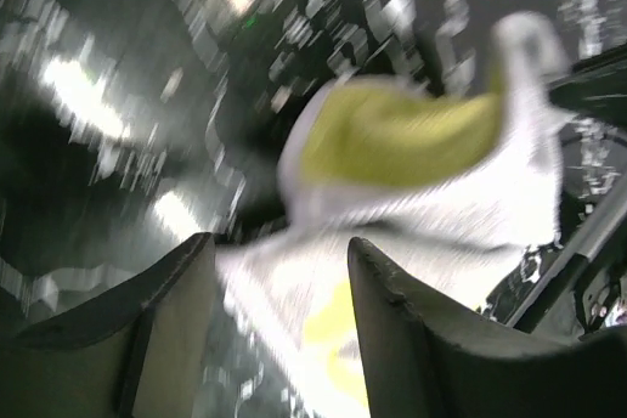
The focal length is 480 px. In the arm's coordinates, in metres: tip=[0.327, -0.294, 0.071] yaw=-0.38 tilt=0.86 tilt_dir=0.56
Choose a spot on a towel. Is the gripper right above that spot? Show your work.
Towel: at (448, 180)
Spot straight below the gripper: (202, 212)
Gap right in the image ~ 0.094 m
Gap up in the image ~ 0.012 m
Image right, in the arm's axes = (cos(yaw), sin(yaw)) = (cos(-0.38), sin(-0.38)) = (0.929, -0.371)
Image up, in the arm's axes = (-sin(yaw), cos(yaw)) = (0.371, 0.929)
Move = gap right * image right + gap up * image up = 0.094 * (0.929, -0.371) + 0.012 * (0.371, 0.929) = (0.092, -0.024) m
Goal = tip + move = (0.327, -0.294) + (0.092, -0.024) = (0.419, -0.318) m
Distance to move = sqrt(0.092**2 + (-0.024)**2) = 0.095 m
Lined up (within 0.02 m)? 0.095 >= 0.02, so no
